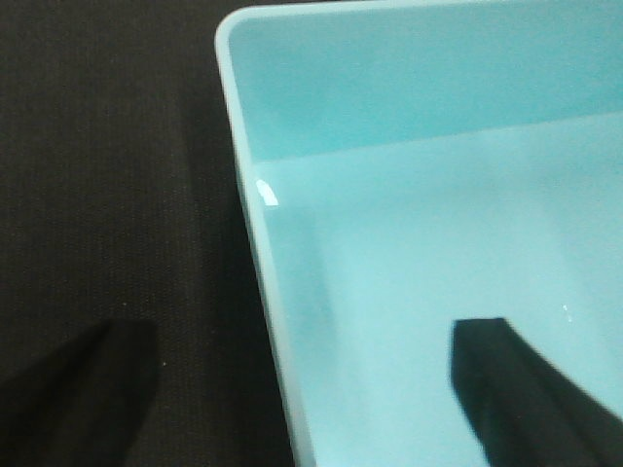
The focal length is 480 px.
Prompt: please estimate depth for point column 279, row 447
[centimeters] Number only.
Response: 21.2

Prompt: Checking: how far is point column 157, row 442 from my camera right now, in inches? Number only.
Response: 8.0

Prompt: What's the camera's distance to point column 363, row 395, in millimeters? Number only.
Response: 229

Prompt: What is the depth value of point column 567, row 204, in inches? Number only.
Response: 11.2

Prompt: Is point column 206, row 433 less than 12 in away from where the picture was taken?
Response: yes

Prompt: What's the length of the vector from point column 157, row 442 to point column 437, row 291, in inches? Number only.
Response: 5.9

